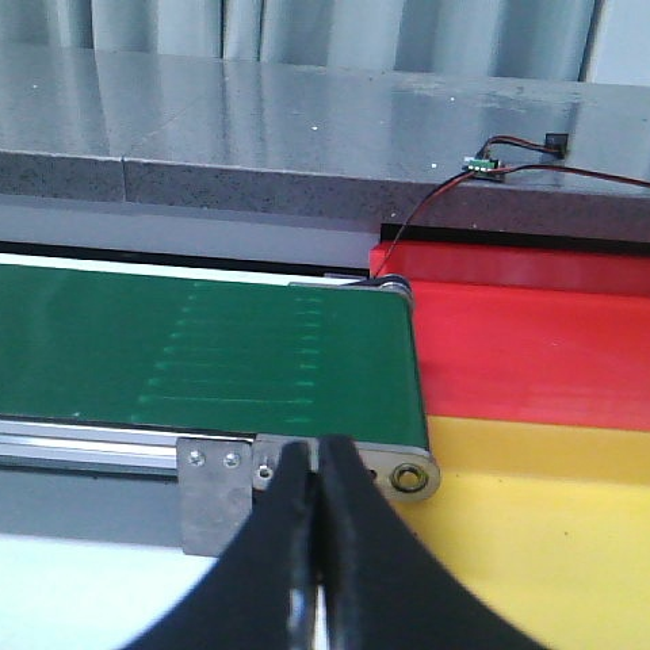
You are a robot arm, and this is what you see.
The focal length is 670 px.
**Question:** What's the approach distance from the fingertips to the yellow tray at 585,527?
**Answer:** approximately 0.184m

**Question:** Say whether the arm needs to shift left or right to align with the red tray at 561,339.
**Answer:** right

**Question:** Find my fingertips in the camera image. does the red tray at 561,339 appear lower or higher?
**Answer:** higher

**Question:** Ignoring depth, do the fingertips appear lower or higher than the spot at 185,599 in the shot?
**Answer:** higher

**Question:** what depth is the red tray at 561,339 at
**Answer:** approximately 0.511m

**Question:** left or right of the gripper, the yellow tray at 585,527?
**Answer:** right

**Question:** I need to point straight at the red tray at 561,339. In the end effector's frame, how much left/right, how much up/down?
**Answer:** 0.185m right and 0.129m down

